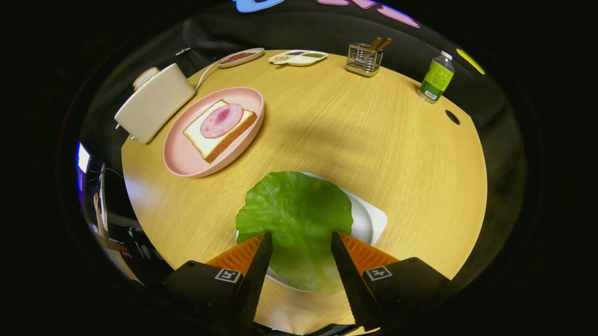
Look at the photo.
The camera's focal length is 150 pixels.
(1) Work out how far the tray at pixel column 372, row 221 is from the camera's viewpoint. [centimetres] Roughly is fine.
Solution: 15 centimetres.
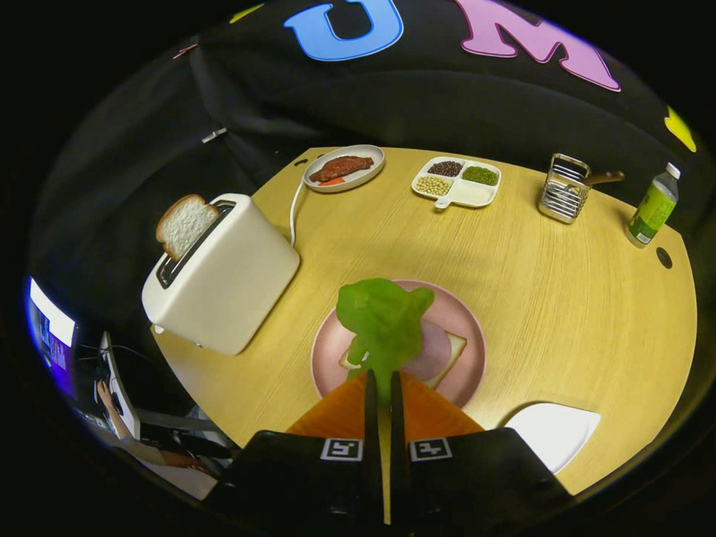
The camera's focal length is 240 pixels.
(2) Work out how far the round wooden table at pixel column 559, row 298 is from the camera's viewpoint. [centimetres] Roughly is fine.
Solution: 24 centimetres.
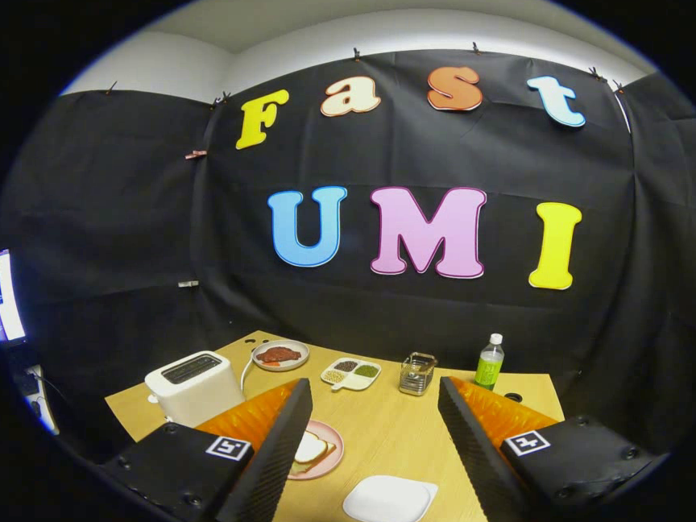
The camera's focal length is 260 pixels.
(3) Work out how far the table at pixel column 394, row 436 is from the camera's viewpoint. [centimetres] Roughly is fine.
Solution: 44 centimetres.
